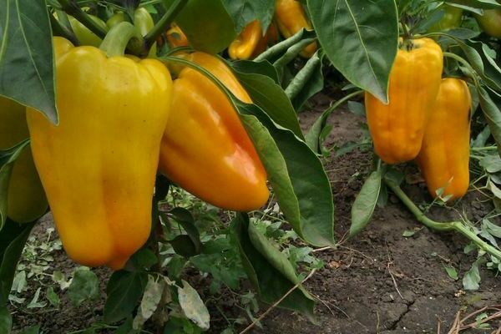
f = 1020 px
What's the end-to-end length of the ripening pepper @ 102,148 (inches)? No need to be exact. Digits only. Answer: 5
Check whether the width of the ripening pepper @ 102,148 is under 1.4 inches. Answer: no
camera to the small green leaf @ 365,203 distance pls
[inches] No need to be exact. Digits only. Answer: 34
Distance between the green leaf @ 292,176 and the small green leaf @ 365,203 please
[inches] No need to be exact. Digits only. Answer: 11
